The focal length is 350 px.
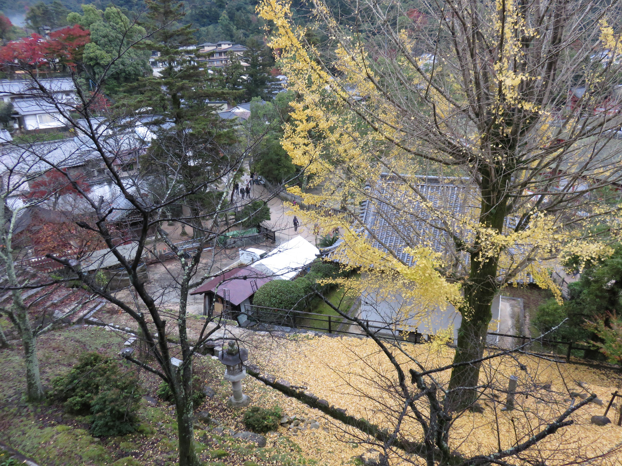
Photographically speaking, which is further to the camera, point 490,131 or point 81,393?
point 81,393

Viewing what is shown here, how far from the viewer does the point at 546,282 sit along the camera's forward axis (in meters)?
6.46

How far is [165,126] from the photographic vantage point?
57.0 ft

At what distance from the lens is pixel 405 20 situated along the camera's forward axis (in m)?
8.03

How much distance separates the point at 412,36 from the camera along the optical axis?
22.3 feet

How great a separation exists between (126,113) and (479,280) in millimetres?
8666

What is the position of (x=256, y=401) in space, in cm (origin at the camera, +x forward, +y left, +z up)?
(778, 120, -372)

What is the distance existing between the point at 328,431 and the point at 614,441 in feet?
16.1

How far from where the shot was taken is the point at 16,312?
20.5ft

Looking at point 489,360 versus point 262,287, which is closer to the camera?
point 489,360

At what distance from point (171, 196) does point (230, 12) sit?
5159 centimetres

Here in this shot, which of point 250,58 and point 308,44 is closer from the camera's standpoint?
point 308,44

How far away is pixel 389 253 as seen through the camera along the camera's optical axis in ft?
24.6

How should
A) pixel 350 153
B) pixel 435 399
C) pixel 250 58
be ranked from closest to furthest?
pixel 435 399 < pixel 350 153 < pixel 250 58

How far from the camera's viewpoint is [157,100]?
14281 mm

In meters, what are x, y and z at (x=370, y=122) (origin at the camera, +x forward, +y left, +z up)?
(6.09, -1.02, 1.91)

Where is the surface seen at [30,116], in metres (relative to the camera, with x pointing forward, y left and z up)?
(24.84, 19.78, 8.25)

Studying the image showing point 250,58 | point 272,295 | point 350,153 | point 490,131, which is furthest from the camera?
point 250,58

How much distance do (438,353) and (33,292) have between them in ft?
40.3

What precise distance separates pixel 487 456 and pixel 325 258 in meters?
6.44

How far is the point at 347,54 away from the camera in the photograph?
6.38m

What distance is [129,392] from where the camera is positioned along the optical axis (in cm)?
617

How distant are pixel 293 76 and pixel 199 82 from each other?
960 centimetres
